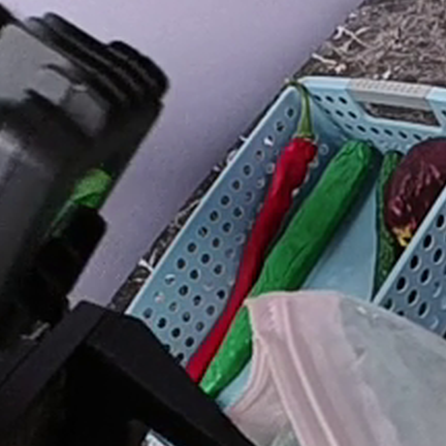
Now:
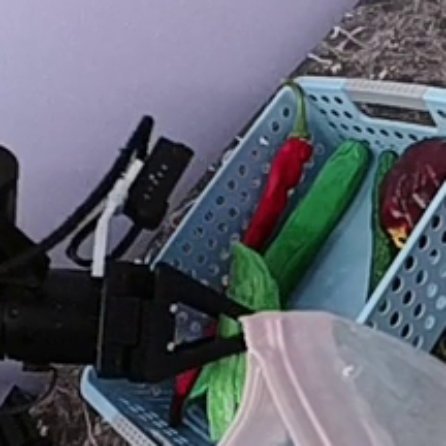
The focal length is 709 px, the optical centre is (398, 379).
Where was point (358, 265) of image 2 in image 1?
[362, 264]
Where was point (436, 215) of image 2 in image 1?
[440, 215]
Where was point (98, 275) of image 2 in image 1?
moved
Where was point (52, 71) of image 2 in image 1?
hidden
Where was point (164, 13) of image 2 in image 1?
[168, 14]
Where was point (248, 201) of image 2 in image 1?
[253, 201]
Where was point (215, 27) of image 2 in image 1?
[219, 28]
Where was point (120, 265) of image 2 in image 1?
moved
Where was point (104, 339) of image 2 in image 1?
moved
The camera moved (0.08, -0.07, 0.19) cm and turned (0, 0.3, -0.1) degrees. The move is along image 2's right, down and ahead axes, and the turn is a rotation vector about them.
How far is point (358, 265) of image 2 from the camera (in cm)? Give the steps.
Match in image 1: (362, 264)
Lens distortion: small
With the camera's turn undone = (362, 264) rotated by (0, -0.3, 0.1) degrees = (358, 264)
Parallax in y = 264 - 265 = -1 px, too small to triangulate
Estimated depth ≈ 51.1 cm
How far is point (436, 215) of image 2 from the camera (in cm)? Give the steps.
Match in image 1: (440, 215)
Lens distortion: small
With the camera's turn undone = (440, 215) rotated by (0, -0.3, 0.1) degrees = (437, 215)
Parallax in x = 437 - 436 = 1 px, too small to triangulate
Estimated depth ≈ 40.1 cm
